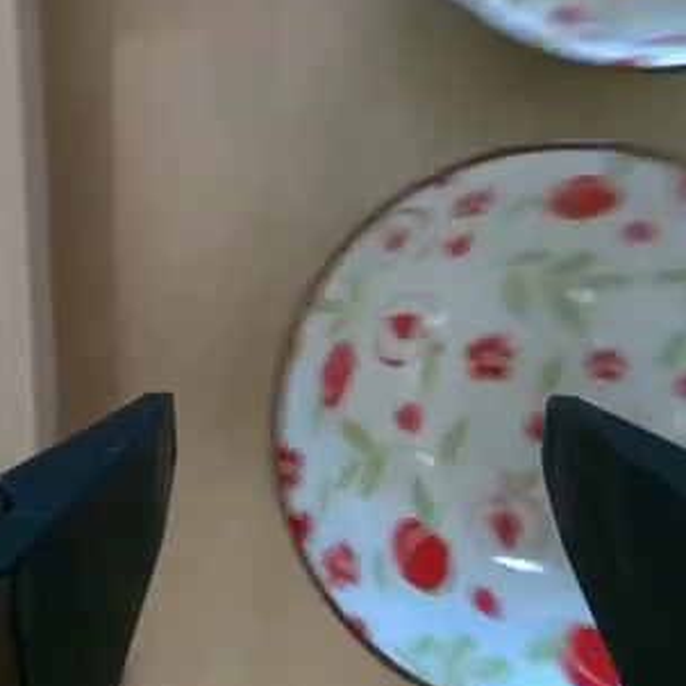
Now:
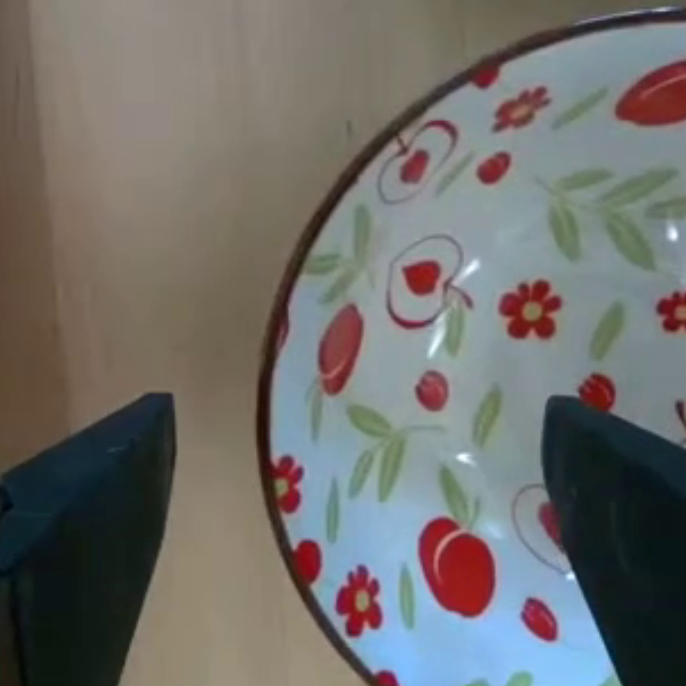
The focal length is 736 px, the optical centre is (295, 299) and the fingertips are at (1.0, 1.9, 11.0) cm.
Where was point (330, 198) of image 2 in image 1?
[334, 255]
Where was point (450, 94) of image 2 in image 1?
[422, 189]
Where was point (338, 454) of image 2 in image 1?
[331, 455]
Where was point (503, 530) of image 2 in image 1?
[459, 532]
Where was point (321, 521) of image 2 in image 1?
[316, 502]
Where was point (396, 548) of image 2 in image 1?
[373, 534]
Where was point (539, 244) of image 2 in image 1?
[495, 305]
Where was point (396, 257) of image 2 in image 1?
[383, 308]
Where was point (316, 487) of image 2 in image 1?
[314, 475]
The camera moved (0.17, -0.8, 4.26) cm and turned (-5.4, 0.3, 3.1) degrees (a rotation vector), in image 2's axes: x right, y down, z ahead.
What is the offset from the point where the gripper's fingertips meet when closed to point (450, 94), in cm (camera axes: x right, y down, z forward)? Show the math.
Match in image 1: (422, 189)
Lens distortion: small
Corrected for the turn = (422, 189) rotated by (5.4, -0.3, -3.1) degrees = (412, 110)
Parallax in x = 412 − 450 = -38 px
Pixels from centre = 412 − 295 = 117 px
Depth = (focal length × move right − pixels from centre × move ahead) ÷ parallax = (736 × 0.17 − 117 × 4.26) ÷ (-38) = (125.12 − 498.42) ÷ (-38) = -373.3 ÷ (-38) = 9.8 cm
Right of the camera = (x − centre x) × depth ÷ focal length = (450 − 295) × 9.8 ÷ 736 = 2.1 cm
Down from the camera = (y − centre y) × depth ÷ focal length = (94 − 299) × 9.8 ÷ 736 = -2.7 cm
Offset = (right, down, depth) − fingertips = (2.1, -2.7, 9.8) − (1.0, 1.9, 11.0) = (1.1, -4.6, -1.2) cm
If I closed now, would that point be between the fingertips? no
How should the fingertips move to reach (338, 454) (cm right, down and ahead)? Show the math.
Match in image 1: (331, 455)
Lens distortion: small
Corrected for the turn = (331, 455) rotated by (5.4, -0.3, -3.1) degrees = (333, 382)
Parallax in y = 382 − 454 = -72 px
Pixels from centre = 382 − 299 = 83 px
Depth = (focal length × move down − pixels from centre × move ahead) ÷ parallax = (736 × (-0.8) − 83 × 4.26) ÷ (-72) = (-588.8 − 353.58) ÷ (-72) = -942.38 ÷ (-72) = 13.1 cm
Right of the camera = (x − centre x) × depth ÷ focal length = (338 − 295) × 13.1 ÷ 736 = 0.8 cm
Down from the camera = (y − centre y) × depth ÷ focal length = (454 − 299) × 13.1 ÷ 736 = 2.8 cm
Offset = (right, down, depth) − fingertips = (0.8, 2.8, 13.1) − (1.0, 1.9, 11.0) = (-0.2, 0.9, 2.1) cm
If I closed now, would that point be between the fingertips? no
